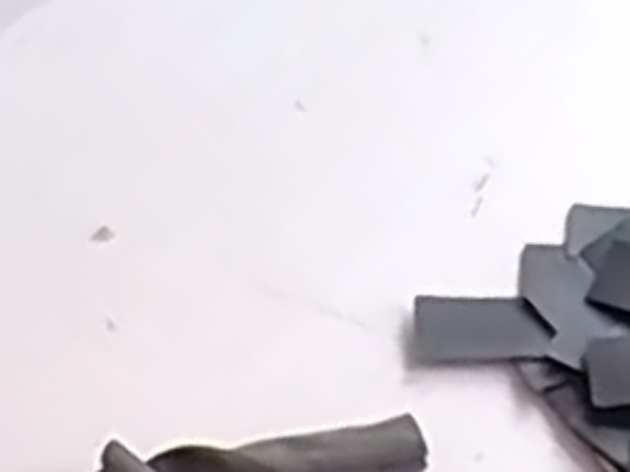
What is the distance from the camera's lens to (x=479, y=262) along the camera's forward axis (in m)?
0.837

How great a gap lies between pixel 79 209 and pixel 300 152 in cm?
14.8

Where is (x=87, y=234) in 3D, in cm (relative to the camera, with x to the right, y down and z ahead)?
(-14.5, -0.1, 86.7)

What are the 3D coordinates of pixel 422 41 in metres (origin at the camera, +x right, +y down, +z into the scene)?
(0.075, -0.136, 0.971)

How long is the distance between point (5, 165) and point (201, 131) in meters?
0.136

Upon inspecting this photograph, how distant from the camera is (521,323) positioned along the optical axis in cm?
80.3

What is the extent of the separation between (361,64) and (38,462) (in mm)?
359

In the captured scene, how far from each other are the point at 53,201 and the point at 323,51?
0.217 m

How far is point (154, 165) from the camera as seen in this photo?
0.887 m

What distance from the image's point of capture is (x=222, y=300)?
0.823m

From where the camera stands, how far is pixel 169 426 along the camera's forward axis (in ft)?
2.581

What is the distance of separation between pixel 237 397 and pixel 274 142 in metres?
0.194

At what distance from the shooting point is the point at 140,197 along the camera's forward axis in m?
0.876

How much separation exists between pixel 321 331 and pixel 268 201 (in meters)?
0.110

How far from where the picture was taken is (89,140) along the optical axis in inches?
35.59

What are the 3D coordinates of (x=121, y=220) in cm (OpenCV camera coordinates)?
(-12.4, -1.0, 87.0)

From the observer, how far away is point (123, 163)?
0.890 meters

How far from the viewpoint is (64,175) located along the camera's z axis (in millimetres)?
896
